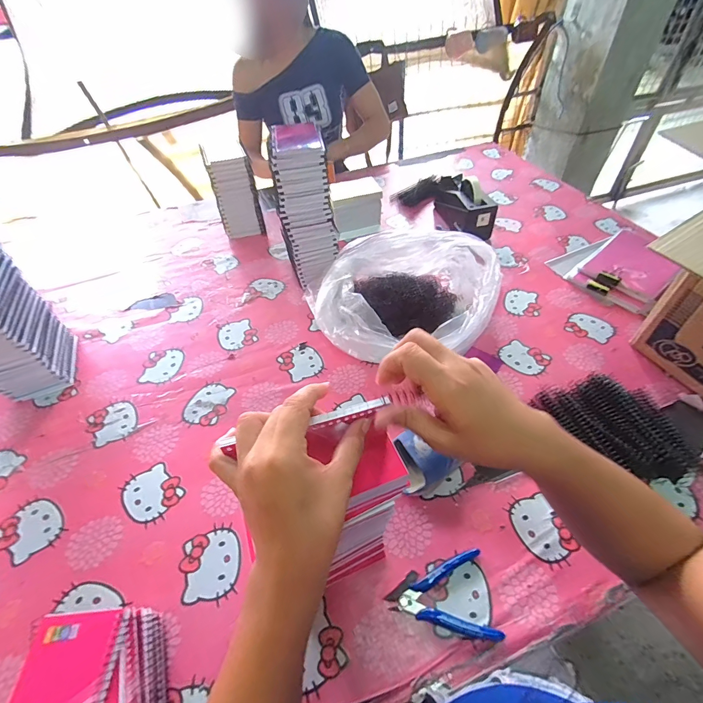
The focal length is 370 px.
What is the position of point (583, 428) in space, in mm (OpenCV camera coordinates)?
(336, 111, 525)

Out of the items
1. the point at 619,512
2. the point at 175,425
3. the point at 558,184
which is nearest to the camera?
the point at 619,512

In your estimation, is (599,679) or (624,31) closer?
(599,679)

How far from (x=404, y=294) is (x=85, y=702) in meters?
0.651

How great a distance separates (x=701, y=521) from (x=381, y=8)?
192.4 centimetres

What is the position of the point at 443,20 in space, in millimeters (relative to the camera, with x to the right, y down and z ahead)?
(385, -1384, 1506)

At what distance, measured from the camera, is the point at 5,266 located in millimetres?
600

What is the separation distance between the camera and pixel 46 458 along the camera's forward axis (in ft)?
1.919

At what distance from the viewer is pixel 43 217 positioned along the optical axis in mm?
1499

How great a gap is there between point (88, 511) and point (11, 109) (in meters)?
2.201

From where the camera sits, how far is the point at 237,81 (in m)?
1.174

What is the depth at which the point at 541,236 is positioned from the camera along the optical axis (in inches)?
36.01

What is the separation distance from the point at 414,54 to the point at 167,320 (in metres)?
1.576

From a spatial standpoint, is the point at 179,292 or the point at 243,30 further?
the point at 243,30

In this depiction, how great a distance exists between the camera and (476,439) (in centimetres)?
25.2

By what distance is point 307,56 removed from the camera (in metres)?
1.117

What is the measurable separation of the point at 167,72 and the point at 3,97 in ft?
3.414

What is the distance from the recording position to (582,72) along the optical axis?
1.623 m

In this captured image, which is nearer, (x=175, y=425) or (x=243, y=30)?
(x=175, y=425)

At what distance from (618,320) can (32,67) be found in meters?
1.893

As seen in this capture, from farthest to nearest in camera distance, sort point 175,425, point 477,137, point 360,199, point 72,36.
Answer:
point 477,137, point 72,36, point 360,199, point 175,425

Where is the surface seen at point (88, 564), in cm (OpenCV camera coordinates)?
(-33.3, 27.0, 48.2)

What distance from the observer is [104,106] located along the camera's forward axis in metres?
1.333
